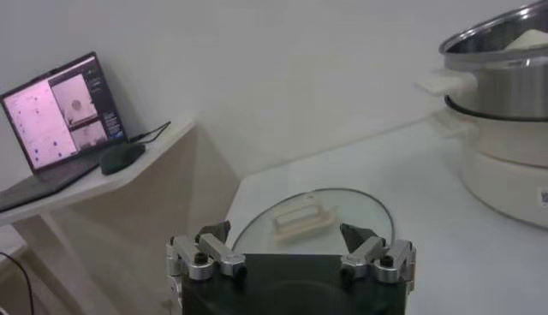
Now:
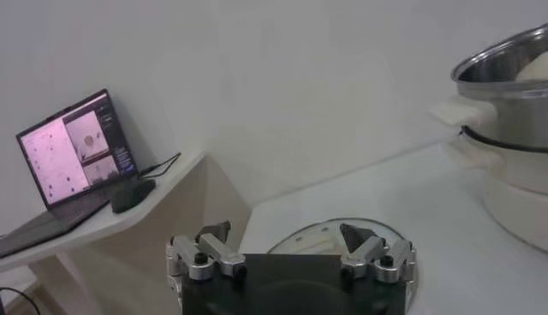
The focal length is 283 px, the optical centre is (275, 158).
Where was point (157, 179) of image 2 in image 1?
[146, 145]
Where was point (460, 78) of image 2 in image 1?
[448, 51]
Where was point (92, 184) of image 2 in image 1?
[80, 149]
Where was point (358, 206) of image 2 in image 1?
[343, 178]
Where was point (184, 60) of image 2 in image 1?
[176, 25]
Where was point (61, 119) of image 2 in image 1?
[46, 81]
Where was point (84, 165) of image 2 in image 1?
[71, 130]
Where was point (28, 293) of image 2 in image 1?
[15, 257]
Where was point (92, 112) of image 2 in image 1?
[80, 75]
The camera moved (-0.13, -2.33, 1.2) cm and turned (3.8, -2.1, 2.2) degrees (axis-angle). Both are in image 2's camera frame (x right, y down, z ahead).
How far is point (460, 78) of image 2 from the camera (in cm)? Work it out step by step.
Same point in image 1: (448, 51)
Lens distortion: small
Without the rotation = (448, 51) rotated by (-3.8, 2.1, -2.2) degrees = (454, 63)
Shift in y = 63 - 78 = -15 px
Pixels from centre = 63 - 158 = -95 px
Depth = (focal length * move down - pixels from centre * move ahead) / shift = (283 * (-2.33) - (-95) * 1.2) / (-15) = (-659.39 - (-114)) / (-15) = -545.39 / (-15) = 36.4 cm
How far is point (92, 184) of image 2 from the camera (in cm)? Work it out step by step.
Same point in image 1: (80, 149)
Lens distortion: small
Without the rotation = (80, 149) rotated by (-3.8, 2.1, -2.2) degrees = (95, 175)
Shift in y = 175 - 184 = -9 px, too small to triangulate
Estimated depth: about 76.8 cm
